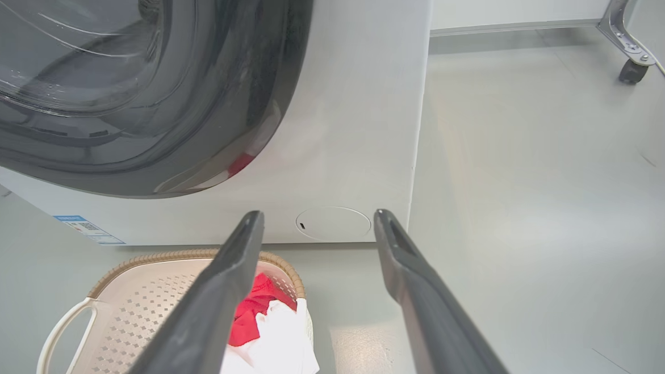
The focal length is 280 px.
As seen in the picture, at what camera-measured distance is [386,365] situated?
1.193ft

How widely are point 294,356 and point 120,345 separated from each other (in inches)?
10.20

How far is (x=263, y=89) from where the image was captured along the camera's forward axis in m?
0.22

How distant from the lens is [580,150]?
1.804 ft

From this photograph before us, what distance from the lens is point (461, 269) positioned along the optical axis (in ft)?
1.43

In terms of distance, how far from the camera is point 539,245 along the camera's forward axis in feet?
1.44

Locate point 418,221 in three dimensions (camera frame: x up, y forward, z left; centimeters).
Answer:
(-6.3, 50.6, -15.5)

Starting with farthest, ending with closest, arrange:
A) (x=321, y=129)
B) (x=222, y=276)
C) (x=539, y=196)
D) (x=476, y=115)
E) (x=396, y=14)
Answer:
1. (x=476, y=115)
2. (x=539, y=196)
3. (x=321, y=129)
4. (x=396, y=14)
5. (x=222, y=276)

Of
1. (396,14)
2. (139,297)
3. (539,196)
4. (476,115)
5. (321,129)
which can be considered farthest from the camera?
(476,115)

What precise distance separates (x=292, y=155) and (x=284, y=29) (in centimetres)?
14.3

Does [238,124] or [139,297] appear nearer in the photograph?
[238,124]

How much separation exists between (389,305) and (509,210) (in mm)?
274

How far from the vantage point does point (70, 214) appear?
44.7cm

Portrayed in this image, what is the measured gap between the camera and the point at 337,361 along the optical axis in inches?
14.86

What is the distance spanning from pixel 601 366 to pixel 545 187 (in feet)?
0.97

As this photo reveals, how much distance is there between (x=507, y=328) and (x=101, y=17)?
58.9cm

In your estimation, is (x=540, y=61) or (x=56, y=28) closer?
(x=56, y=28)

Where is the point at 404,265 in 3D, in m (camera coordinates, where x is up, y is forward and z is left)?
(-0.023, 0.080, -0.021)

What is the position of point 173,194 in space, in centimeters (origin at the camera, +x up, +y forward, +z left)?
(-0.9, 33.3, 19.2)

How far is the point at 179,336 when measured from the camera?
0.06 m

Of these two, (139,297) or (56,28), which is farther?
(139,297)

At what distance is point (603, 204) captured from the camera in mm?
467

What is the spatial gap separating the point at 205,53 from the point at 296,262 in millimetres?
365
